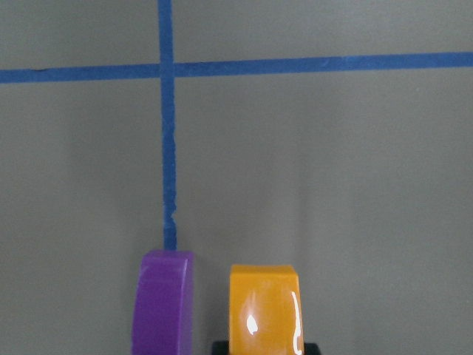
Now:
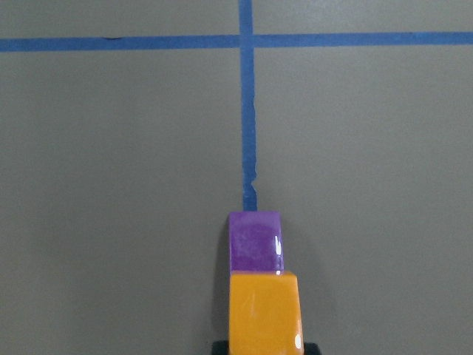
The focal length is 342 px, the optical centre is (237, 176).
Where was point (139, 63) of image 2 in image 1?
[64, 96]
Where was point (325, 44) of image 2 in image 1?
[247, 72]
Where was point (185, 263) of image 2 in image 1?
[110, 288]
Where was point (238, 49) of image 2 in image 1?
[159, 79]
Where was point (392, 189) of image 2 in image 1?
[307, 223]
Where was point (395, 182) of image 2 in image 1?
[310, 216]
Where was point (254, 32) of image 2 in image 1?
[175, 61]
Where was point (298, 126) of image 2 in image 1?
[217, 159]
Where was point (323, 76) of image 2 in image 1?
[244, 107]
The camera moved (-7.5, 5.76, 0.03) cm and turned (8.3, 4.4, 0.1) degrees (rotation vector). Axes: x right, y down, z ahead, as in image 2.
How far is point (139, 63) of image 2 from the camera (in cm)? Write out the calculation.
Match in image 1: (64, 96)
Lens distortion: small
With the camera's turn undone = (64, 96) rotated by (-8.3, -4.4, -0.1) degrees = (34, 145)
Shift in x = 34 - 139 = -105 px
Pixels from centre = 34 - 237 = -203 px
Depth = (focal length * move right - pixels from centre * move ahead) / shift = (342 * (-7.5) - (-203) * 0.03) / (-105) = (-2565 - (-6.09)) / (-105) = -2558.91 / (-105) = 24.4 cm
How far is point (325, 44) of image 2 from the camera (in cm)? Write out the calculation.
Match in image 1: (247, 72)
Lens distortion: small
With the camera's turn undone = (247, 72) rotated by (-8.3, -4.4, -0.1) degrees = (221, 124)
Shift in x = 221 - 325 = -104 px
Pixels from centre = 221 - 237 = -16 px
Depth = (focal length * move right - pixels from centre * move ahead) / shift = (342 * (-7.5) - (-16) * 0.03) / (-104) = (-2565 - (-0.48)) / (-104) = -2564.52 / (-104) = 24.7 cm
